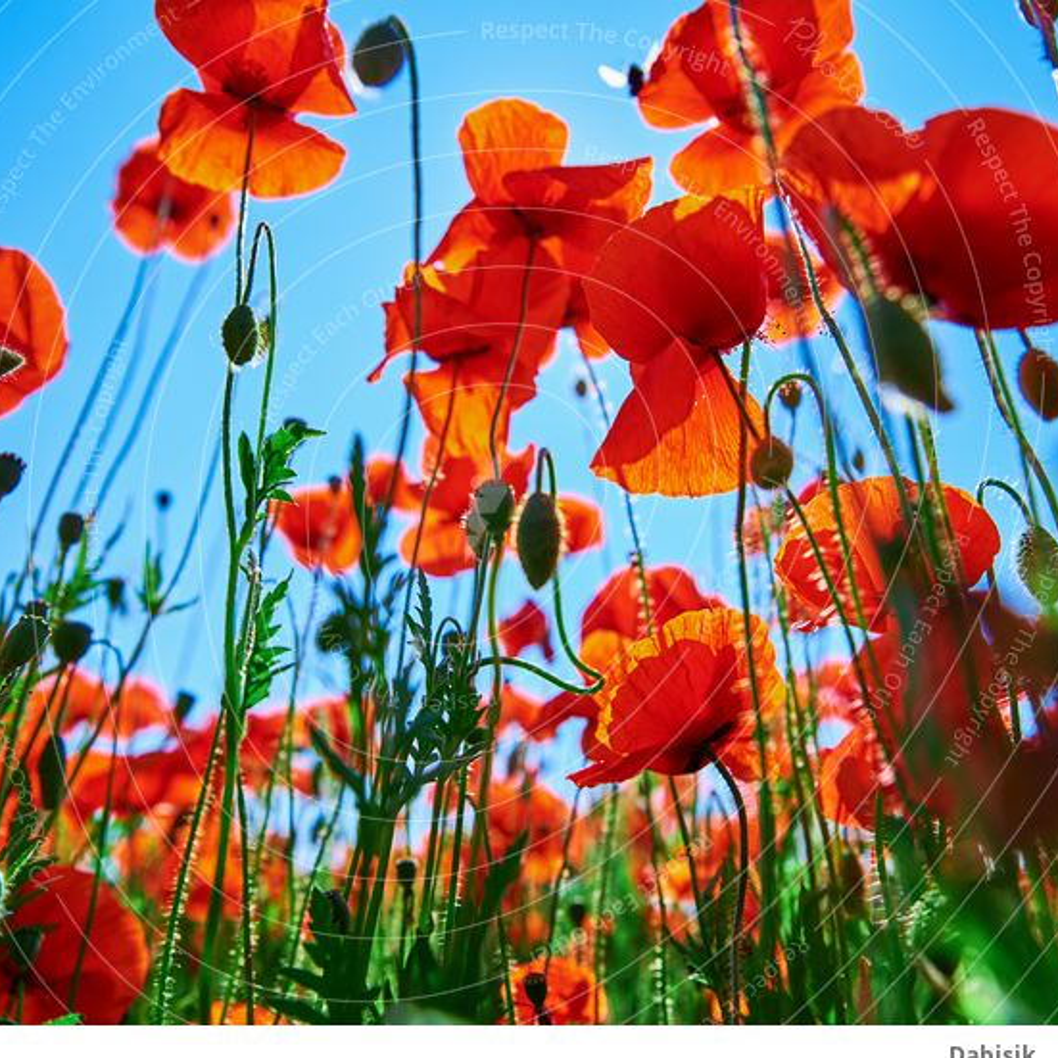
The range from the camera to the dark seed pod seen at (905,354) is 9 inches.
